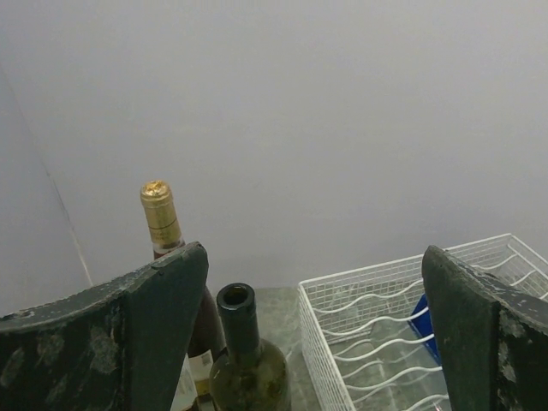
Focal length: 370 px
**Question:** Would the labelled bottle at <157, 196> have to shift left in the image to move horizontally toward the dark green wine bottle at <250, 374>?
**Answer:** No

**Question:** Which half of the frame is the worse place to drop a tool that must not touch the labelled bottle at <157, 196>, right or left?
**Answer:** Left

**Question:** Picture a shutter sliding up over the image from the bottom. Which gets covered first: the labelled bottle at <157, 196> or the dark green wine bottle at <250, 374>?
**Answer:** The dark green wine bottle

